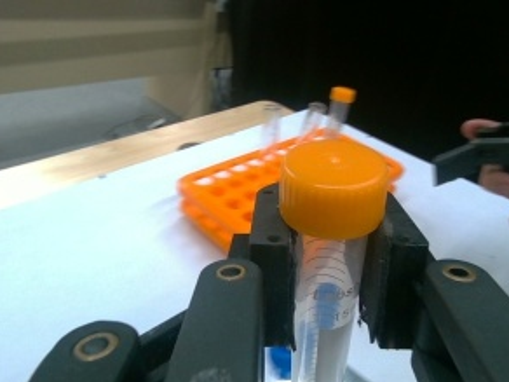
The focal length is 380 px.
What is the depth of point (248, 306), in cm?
6.4
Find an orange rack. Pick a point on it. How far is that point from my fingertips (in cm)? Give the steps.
Where the fingertips would meet: pixel (315, 216), depth ≈ 11.2 cm
Orange rack: pixel (218, 187), depth ≈ 35.4 cm
Forward = object depth - fingertip depth = 35.4 - 11.2 = 24.2 cm
Right of the fingertips ≈ -6.9 cm
Down from the fingertips ≈ -2.3 cm
Total distance = √(forward² + right² + down²) = √(24.2² + (-6.9)² + (-2.3)²) = 25.3 cm
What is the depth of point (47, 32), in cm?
135.3
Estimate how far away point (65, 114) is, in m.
1.95
